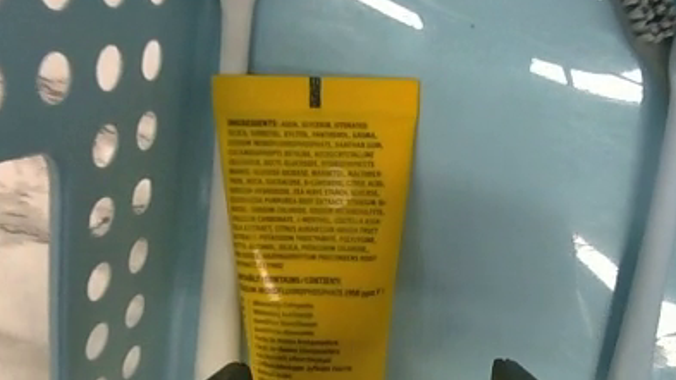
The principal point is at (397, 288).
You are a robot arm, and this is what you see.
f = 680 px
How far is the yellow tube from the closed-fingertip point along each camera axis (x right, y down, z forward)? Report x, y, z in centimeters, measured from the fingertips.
[-1.3, -5.1, 0.2]
